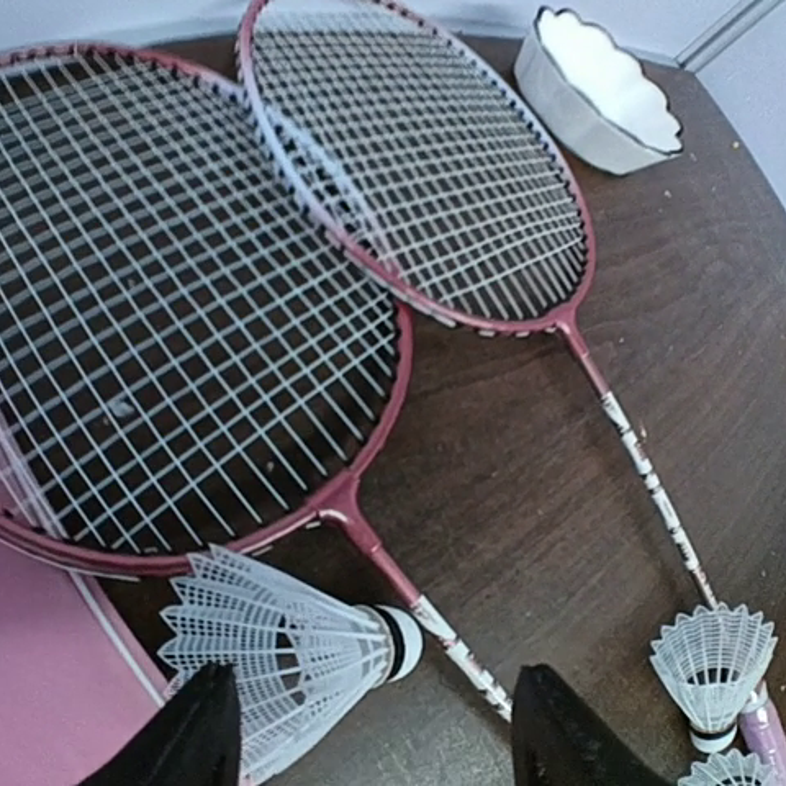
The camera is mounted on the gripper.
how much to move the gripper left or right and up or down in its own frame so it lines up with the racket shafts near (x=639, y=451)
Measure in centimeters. Right: 12.9 centimeters, down: 3.4 centimeters.
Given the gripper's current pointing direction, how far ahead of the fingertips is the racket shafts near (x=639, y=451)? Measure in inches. 6.2 inches.
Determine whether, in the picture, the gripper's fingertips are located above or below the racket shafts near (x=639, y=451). Below.
